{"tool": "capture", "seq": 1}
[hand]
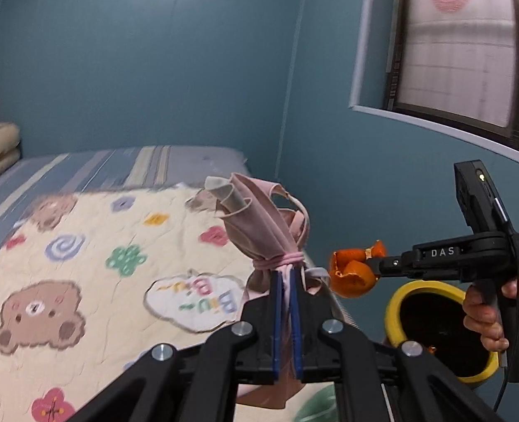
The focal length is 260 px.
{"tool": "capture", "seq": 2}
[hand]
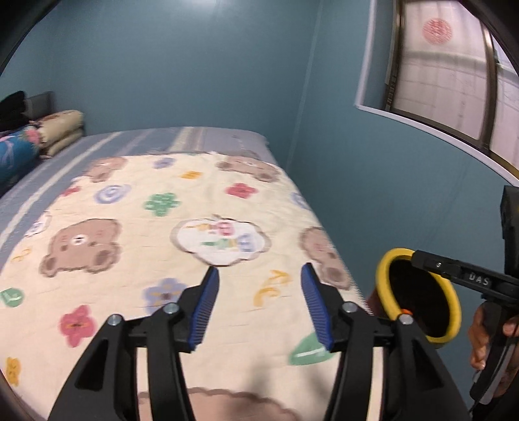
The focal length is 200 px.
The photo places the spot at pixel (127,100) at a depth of 122.0 cm.
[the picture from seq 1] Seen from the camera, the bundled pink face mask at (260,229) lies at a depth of 11.9 cm.
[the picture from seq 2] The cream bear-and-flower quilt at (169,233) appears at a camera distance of 39.8 cm.
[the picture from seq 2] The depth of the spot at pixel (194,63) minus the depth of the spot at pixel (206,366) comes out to 97.0 cm.
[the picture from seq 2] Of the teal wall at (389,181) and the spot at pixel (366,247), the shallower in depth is the teal wall at (389,181).
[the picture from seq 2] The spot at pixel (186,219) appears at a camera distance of 44.3 cm.
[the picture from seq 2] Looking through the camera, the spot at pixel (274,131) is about 163.5 cm away.
